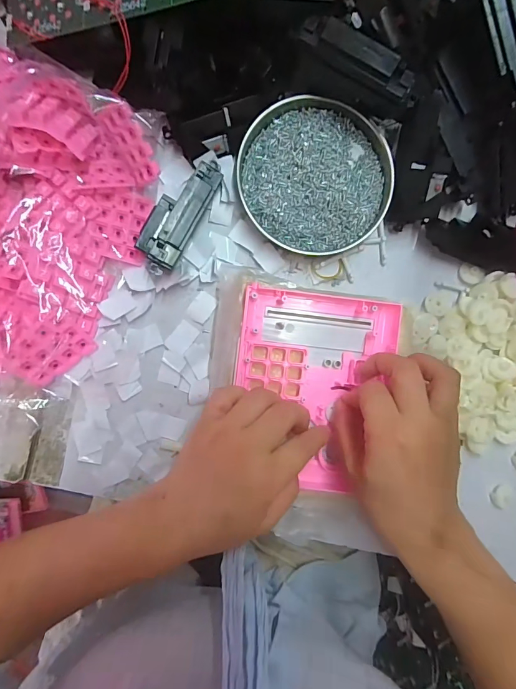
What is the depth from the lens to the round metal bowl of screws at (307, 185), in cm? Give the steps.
Edge pixels: (314, 95), (314, 257)
Real span parallel to the image plane ≈ 14.5 cm
Span in pixels = 257 - 95 = 162 px
Focal length ≈ 370 px
Distance = focal length × real span / span in pixels = 370 × 14.5 / 162 = 33.1 cm
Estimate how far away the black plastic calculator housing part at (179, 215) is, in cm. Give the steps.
Edge pixels: (213, 160), (155, 264)
Real span parallel to the image plane ≈ 10.2 cm
Span in pixels = √((213 - 155)² + (264 - 160)²) = 119 px
Distance = focal length × real span / span in pixels = 370 × 10.2 / 119 = 31.7 cm
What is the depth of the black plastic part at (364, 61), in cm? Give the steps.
Edge pixels: (301, 27), (414, 95)
Real span parallel to the image plane ≈ 10.0 cm
Span in pixels = √((414 - 301)² + (95 - 27)²) = 132 px
Distance = focal length × real span / span in pixels = 370 × 10.0 / 132 = 28.0 cm
